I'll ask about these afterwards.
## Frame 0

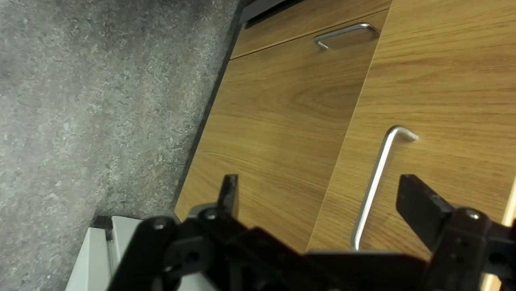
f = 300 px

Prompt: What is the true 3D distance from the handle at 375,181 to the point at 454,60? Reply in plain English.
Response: Approximately 117 mm.

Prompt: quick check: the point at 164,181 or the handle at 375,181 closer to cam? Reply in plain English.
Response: The handle at 375,181 is nearer.

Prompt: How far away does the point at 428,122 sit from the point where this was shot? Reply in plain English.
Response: That's 238 mm.

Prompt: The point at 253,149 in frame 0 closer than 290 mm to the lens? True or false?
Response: false

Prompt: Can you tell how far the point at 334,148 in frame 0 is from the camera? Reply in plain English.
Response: 367 mm or so.

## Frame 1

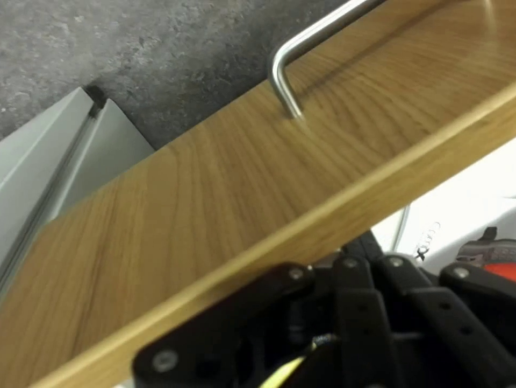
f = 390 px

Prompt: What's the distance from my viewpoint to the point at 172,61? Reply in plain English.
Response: Maybe 904 mm.

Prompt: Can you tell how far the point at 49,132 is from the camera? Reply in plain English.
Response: Approximately 585 mm.

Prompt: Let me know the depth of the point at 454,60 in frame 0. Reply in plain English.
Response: The camera is 237 mm from the point at 454,60 in frame 0.

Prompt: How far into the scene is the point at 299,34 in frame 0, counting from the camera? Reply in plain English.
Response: Roughly 546 mm from the viewpoint.

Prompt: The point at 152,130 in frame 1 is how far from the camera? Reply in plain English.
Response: 962 mm from the camera.

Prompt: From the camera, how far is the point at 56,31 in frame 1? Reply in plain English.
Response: About 841 mm.

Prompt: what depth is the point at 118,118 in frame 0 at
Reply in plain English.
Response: The depth is 849 mm.

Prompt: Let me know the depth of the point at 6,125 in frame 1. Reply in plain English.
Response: Somewhere near 905 mm.

